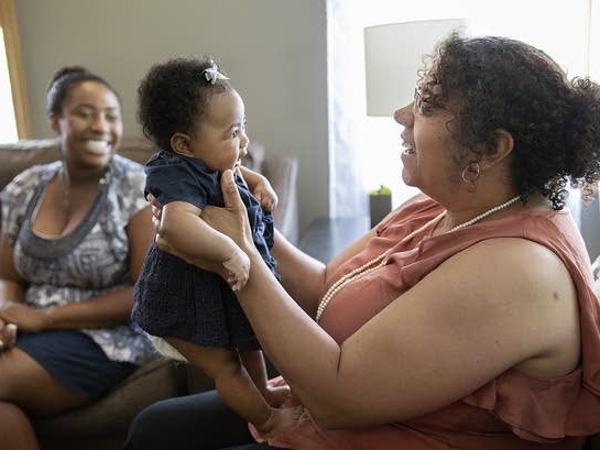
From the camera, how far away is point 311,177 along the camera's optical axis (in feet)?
9.27

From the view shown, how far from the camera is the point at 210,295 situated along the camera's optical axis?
1132 mm

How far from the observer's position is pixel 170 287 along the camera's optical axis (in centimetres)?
115

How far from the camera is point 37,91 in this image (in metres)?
2.97

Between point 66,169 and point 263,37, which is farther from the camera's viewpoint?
point 263,37

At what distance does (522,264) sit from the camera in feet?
3.15

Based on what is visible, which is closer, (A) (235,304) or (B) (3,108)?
(A) (235,304)

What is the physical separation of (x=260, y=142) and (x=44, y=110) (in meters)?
1.04

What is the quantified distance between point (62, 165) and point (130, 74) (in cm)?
92

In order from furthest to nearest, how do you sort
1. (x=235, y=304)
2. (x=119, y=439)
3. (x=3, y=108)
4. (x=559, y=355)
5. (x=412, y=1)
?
1. (x=3, y=108)
2. (x=412, y=1)
3. (x=119, y=439)
4. (x=235, y=304)
5. (x=559, y=355)

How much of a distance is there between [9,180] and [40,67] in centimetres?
77

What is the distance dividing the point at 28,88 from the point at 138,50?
576mm

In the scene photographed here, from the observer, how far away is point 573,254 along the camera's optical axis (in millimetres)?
1017

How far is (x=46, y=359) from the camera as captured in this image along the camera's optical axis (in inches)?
68.8

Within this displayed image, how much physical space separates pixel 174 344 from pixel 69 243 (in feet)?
2.70

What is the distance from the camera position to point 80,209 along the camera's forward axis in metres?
1.94

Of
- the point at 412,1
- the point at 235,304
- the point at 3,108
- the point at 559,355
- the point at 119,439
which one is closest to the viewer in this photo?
the point at 559,355

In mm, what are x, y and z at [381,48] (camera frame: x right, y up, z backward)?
(259, 560, -2068)

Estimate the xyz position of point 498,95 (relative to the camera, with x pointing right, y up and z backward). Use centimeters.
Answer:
(31, 20, -102)

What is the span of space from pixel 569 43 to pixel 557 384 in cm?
169

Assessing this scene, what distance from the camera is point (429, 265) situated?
105 cm

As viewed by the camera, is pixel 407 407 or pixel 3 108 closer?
pixel 407 407

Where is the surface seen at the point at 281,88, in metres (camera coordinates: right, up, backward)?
(-0.08, 0.58, -2.75)
